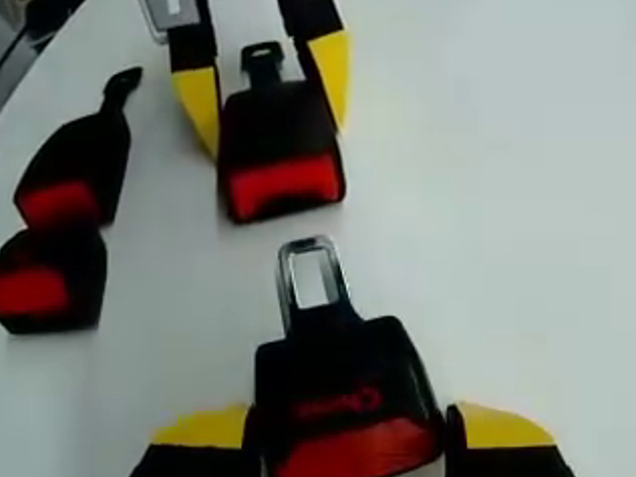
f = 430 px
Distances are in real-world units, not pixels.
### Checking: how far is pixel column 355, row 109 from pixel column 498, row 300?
134 millimeters

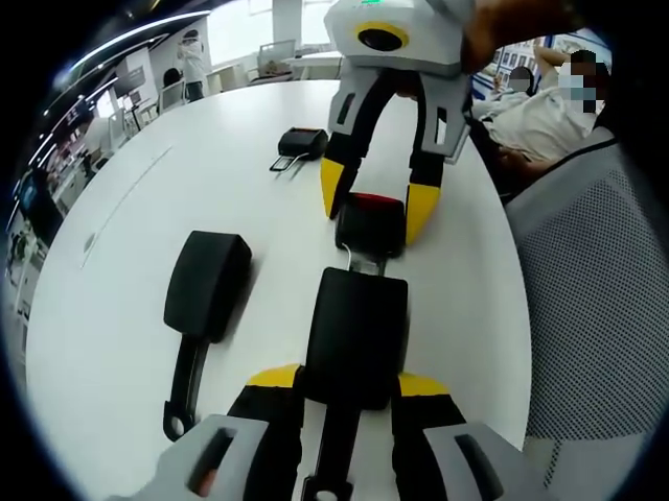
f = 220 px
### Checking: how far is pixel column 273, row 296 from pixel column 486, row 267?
172 millimeters

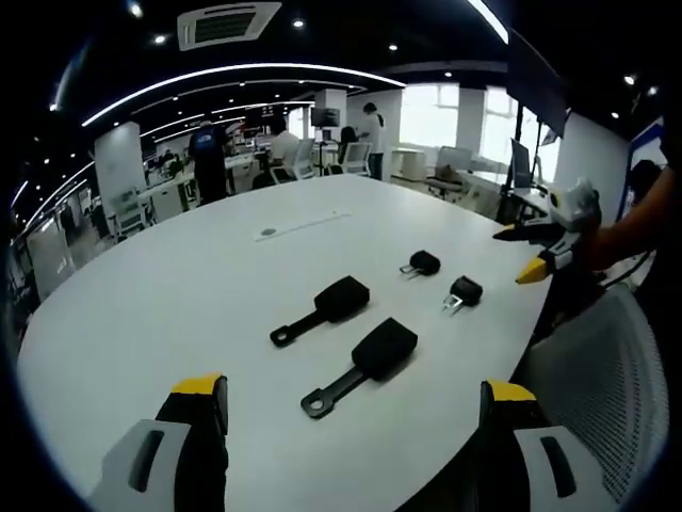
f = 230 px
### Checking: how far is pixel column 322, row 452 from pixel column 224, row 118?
7242 millimeters

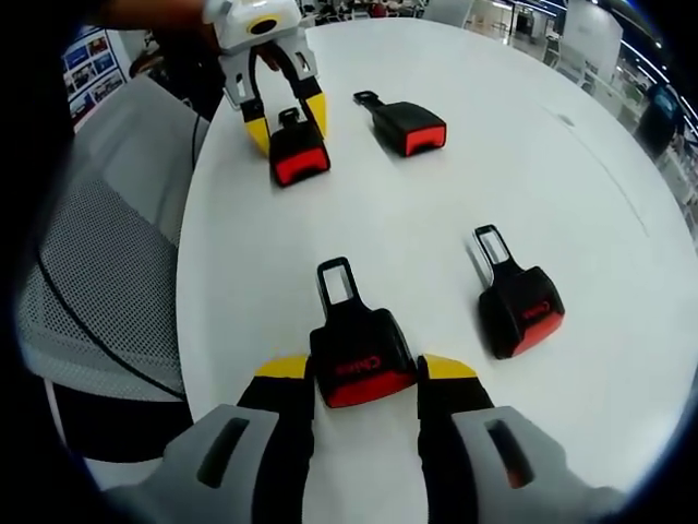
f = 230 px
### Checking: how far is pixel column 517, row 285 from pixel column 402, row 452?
121 millimeters

